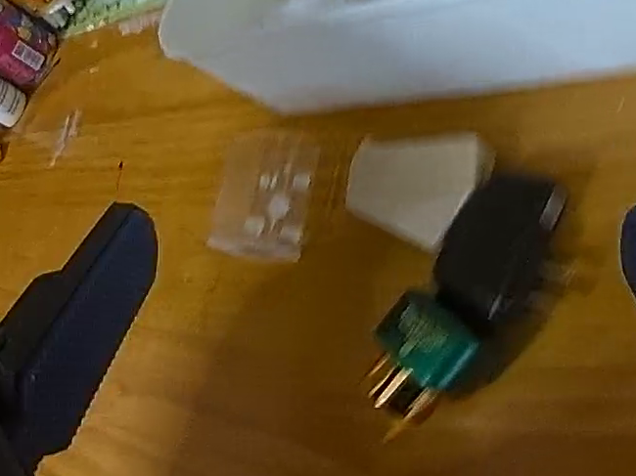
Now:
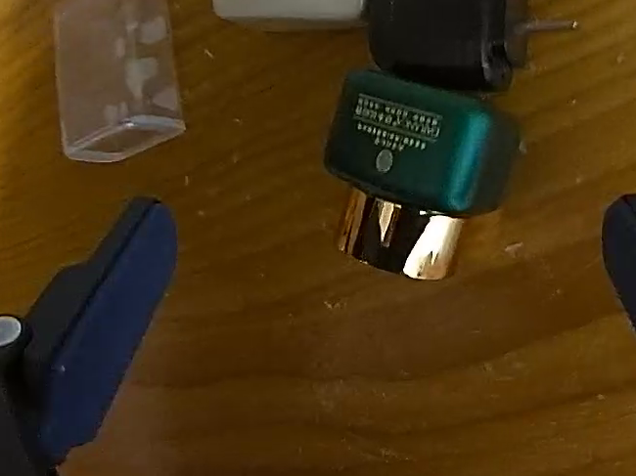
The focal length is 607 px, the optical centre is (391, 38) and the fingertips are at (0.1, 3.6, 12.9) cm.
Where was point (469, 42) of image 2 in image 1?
[489, 294]
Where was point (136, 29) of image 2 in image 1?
[290, 173]
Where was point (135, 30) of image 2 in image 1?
[289, 174]
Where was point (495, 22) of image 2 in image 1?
[511, 288]
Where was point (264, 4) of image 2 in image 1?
[378, 213]
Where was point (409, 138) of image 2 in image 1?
[425, 342]
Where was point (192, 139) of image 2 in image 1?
[301, 269]
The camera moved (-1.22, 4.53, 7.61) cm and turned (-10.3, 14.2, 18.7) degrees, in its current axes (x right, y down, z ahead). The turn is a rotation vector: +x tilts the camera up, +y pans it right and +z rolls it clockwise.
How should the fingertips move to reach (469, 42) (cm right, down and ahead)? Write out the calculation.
Same point in image 1: (489, 294)
Lens distortion: too large to triangulate
Estimated depth ≈ 13.6 cm
Right of the camera = (x − centre x) × depth ÷ focal length = (469 − 391) × 13.6 ÷ 607 = 1.7 cm
Down from the camera = (y − centre y) × depth ÷ focal length = (42 − 38) × 13.6 ÷ 607 = 0.1 cm
Offset = (right, down, depth) − fingertips = (1.7, 0.1, 13.6) − (0.1, 3.6, 12.9) = (1.6, -3.5, 0.7) cm
Between the fingers? no
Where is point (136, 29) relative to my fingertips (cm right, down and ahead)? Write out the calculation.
Same point in image 1: (290, 173)
Lens distortion: too large to triangulate
Estimated depth ≈ 19.2 cm
Right of the camera ≈ -8.6 cm
Down from the camera ≈ -0.3 cm
Offset = (right, down, depth) − fingertips = (-8.6, -0.3, 19.2) − (0.1, 3.6, 12.9) = (-8.7, -3.9, 6.3) cm
Between the fingers? no
